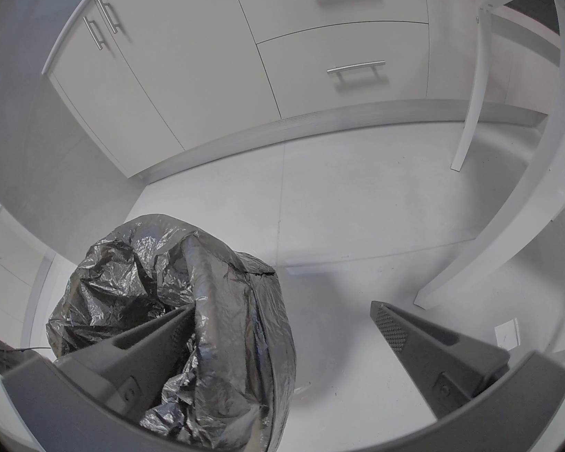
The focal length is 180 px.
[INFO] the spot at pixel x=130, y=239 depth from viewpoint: 129 millimeters
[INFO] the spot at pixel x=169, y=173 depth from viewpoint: 740 millimeters
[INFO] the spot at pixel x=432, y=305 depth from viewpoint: 200 millimeters
